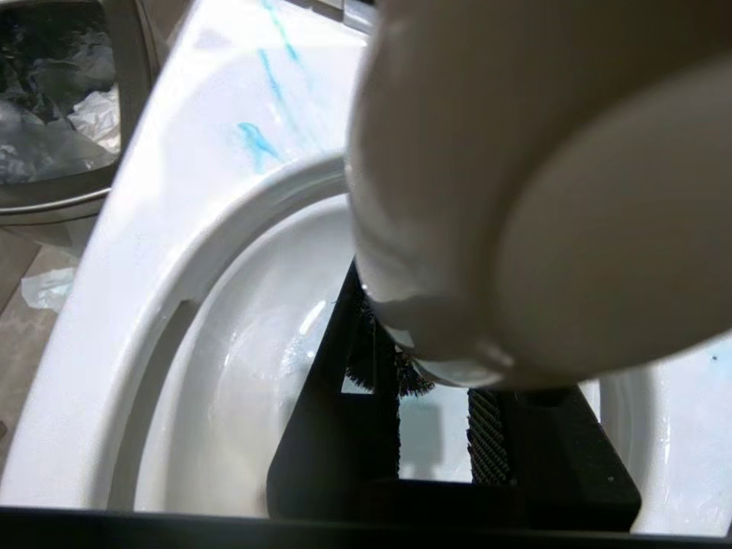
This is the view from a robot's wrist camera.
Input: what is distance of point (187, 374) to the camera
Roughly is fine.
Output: 326 mm or so.
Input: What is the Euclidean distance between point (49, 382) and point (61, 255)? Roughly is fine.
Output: Close to 510 mm.
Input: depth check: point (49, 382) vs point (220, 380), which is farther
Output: Point (220, 380) is further away.
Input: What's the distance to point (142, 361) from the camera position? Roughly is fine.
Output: 269 mm.
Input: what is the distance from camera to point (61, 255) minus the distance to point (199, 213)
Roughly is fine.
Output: Estimated 414 mm.
